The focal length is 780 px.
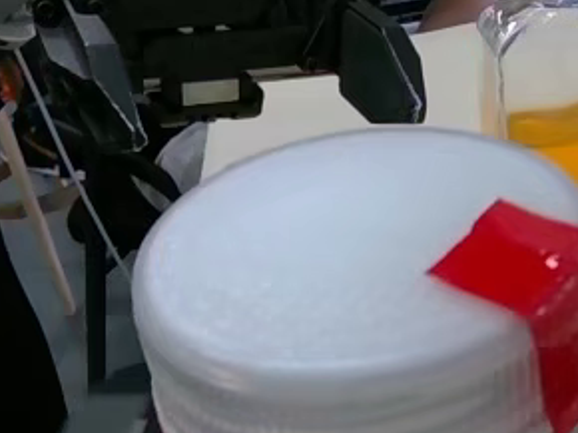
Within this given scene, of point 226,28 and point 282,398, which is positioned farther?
point 226,28

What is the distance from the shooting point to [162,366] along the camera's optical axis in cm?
6.5

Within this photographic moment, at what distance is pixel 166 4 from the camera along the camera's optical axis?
9.24 inches

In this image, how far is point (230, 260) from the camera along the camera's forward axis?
0.068 metres

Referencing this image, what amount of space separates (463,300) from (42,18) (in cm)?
19.8

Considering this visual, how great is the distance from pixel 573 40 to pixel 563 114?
3.1 centimetres

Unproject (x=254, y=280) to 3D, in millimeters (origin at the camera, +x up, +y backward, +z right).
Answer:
(-5, -65, -3)

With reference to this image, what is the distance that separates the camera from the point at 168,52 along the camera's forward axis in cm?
23.8

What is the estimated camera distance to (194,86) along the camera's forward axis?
24.2 cm

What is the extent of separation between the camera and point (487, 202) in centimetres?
6.9

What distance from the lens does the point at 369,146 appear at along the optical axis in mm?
81

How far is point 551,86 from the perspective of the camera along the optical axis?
1.106ft

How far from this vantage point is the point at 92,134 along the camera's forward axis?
0.684ft

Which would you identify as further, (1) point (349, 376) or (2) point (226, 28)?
(2) point (226, 28)

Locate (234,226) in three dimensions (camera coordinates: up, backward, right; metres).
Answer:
(-0.001, -0.072, -0.005)

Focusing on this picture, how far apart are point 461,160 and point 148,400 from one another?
3.8 cm

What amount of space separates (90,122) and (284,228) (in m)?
0.151

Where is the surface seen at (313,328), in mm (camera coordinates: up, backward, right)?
(-9, -60, 2)

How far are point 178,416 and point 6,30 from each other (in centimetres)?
30.5

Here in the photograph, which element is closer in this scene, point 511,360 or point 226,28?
point 511,360

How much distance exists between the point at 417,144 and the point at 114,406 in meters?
0.040
